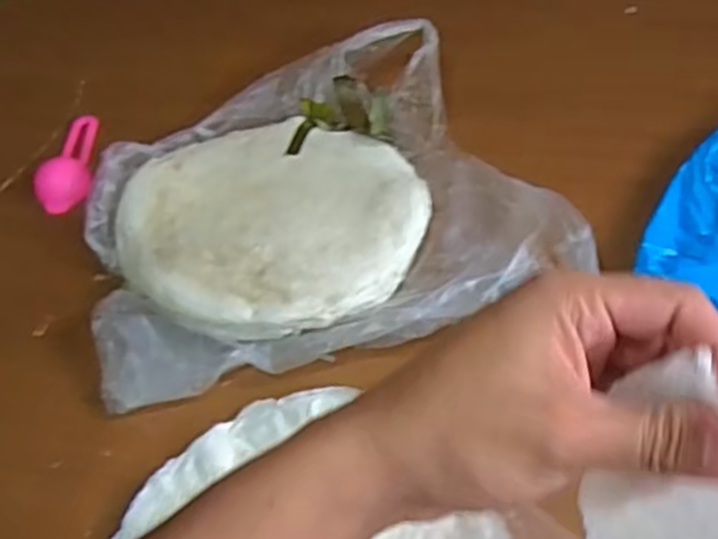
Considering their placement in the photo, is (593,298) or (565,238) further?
(565,238)

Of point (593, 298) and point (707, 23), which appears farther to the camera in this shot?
point (707, 23)

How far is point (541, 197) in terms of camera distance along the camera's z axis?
20.73 inches

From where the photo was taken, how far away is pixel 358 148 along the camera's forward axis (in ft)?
1.96

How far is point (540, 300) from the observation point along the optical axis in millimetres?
275

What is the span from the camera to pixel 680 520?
11.37 inches

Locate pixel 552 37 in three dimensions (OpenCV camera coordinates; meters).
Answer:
(0.172, -0.206, 0.706)

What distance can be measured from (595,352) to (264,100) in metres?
0.44

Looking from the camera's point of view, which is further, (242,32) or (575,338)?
(242,32)

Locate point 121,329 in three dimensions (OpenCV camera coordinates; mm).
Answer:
(-149, 38, 498)

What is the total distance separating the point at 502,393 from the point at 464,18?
1.842 feet

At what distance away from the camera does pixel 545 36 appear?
70.9 cm

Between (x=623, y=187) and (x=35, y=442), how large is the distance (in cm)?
42.4

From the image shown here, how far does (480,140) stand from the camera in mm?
626

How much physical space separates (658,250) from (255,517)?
0.35 meters

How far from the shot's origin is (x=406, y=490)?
263 mm

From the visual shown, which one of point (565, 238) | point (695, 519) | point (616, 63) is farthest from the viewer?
point (616, 63)

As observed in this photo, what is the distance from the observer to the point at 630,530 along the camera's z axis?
0.30 m

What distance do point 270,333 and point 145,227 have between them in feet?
0.43

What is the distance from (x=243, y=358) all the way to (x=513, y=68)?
1.189 feet

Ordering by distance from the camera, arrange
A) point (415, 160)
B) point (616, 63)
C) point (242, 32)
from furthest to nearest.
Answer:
1. point (242, 32)
2. point (616, 63)
3. point (415, 160)

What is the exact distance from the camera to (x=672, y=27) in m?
0.69

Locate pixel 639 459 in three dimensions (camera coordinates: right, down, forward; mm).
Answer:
(90, 61, 254)
